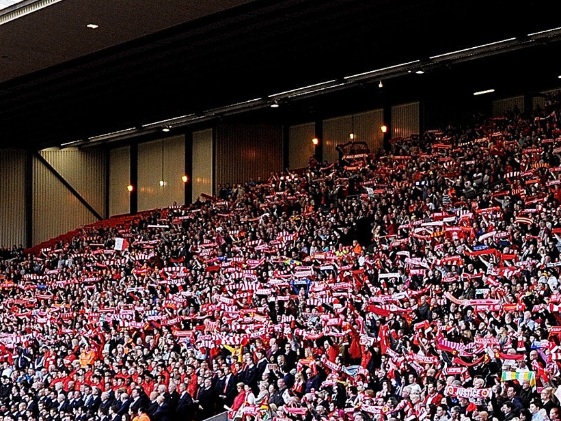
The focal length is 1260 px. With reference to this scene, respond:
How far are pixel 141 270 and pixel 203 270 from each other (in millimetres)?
3243

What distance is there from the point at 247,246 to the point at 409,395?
15.7 m

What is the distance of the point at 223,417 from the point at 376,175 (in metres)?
13.9

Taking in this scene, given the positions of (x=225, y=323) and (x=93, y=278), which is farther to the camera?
(x=93, y=278)

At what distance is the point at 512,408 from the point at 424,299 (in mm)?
6579

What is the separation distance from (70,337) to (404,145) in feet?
41.6

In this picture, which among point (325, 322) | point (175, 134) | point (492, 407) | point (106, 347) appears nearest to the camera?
point (492, 407)

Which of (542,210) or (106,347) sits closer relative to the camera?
(542,210)

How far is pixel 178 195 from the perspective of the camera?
166ft

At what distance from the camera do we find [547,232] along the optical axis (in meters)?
24.2

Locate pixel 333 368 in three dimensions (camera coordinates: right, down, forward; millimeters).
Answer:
(928, 2805, 22334)

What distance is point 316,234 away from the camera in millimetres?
32448

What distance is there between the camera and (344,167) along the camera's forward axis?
131ft

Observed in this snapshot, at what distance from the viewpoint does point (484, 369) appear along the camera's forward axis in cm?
1906

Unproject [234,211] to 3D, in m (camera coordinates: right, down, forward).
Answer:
(-1.44, 0.05, 40.31)

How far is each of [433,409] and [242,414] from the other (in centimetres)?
502

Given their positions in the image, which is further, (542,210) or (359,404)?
(542,210)

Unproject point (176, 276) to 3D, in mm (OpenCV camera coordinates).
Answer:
(-2791, 1804, 34594)

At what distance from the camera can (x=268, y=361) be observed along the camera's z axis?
24577 millimetres

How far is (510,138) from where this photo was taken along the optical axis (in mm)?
34254

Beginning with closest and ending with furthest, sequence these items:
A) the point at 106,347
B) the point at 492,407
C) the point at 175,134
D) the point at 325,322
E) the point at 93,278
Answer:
the point at 492,407 < the point at 325,322 < the point at 106,347 < the point at 93,278 < the point at 175,134

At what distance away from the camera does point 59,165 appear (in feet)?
176

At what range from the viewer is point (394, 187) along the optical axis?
34054 mm
